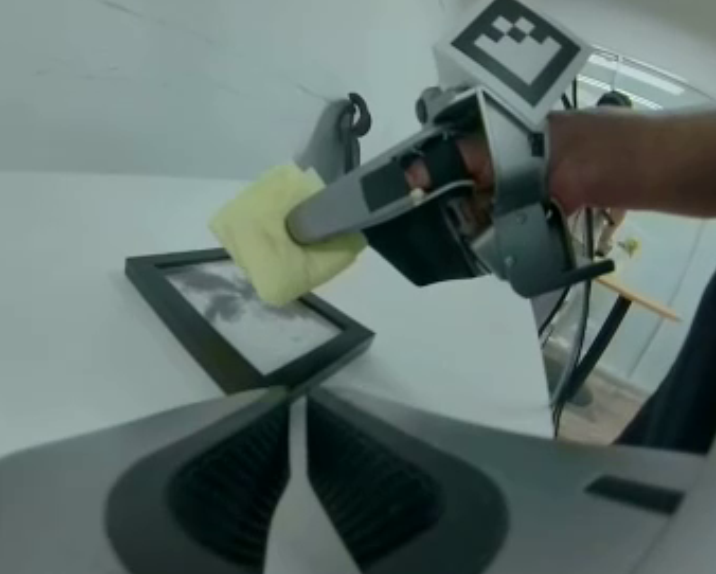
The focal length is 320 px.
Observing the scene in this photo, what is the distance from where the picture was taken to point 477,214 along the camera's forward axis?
19.2 cm

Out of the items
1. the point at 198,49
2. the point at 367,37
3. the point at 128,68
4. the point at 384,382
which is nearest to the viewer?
the point at 384,382

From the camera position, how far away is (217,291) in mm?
210

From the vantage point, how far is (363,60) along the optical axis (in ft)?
4.008

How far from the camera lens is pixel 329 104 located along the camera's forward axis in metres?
1.166

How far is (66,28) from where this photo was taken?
309mm

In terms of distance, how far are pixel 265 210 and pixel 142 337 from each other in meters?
0.105

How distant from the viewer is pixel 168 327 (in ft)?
0.550

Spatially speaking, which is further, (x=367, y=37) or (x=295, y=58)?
(x=367, y=37)

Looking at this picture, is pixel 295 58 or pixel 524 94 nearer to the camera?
pixel 524 94

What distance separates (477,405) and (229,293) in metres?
0.189

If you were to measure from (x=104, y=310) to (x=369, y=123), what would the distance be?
1.433 m

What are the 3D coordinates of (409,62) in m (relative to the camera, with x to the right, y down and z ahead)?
(0.361, -1.328, 1.640)

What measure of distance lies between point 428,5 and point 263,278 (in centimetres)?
226.3

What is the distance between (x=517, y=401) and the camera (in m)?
0.235

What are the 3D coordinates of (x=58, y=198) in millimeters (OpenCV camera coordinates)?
(-324, -87, 245)

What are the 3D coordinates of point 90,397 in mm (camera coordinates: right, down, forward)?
(-115, 55, 111)

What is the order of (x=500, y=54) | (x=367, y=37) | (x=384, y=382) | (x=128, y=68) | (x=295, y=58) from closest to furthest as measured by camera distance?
(x=500, y=54), (x=384, y=382), (x=128, y=68), (x=295, y=58), (x=367, y=37)

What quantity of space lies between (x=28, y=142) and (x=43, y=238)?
1.492ft

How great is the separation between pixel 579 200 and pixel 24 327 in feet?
1.018

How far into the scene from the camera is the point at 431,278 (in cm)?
21.7

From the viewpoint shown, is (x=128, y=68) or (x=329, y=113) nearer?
(x=128, y=68)

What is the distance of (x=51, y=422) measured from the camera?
0.300 ft
